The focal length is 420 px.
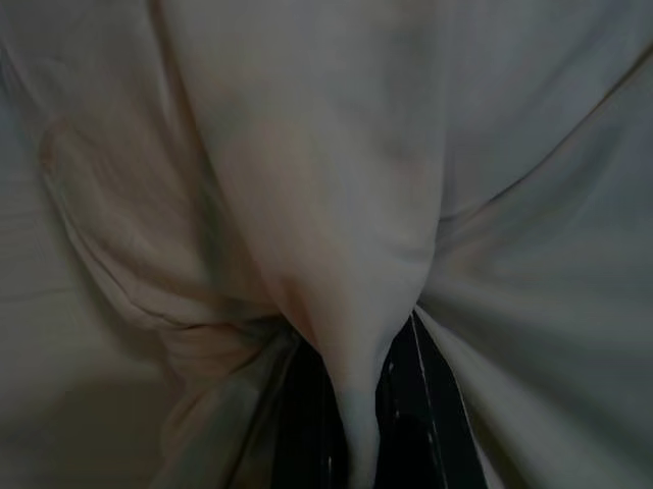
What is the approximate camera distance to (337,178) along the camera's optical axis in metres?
0.068

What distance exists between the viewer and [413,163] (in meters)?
0.078

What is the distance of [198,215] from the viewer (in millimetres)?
88

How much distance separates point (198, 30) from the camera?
7.1cm

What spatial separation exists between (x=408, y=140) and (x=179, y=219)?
0.052 meters

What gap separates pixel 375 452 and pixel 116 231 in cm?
7.7

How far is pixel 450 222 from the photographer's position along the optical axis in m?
0.092

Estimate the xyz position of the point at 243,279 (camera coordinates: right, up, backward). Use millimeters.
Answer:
(-18, -8, -90)

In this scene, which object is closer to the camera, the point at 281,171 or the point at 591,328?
the point at 281,171

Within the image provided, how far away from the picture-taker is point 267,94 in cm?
6.9

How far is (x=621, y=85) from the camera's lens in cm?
8.7

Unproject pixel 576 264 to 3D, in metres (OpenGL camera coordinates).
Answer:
(0.055, -0.005, -0.091)

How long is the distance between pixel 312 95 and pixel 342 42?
1.2cm

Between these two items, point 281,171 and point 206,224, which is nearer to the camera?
point 281,171

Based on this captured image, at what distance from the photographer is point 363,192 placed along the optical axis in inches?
2.81

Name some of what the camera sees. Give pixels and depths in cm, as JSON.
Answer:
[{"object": "cloth", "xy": [347, 335], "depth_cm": 6.5}]

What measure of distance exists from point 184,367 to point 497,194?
0.279ft
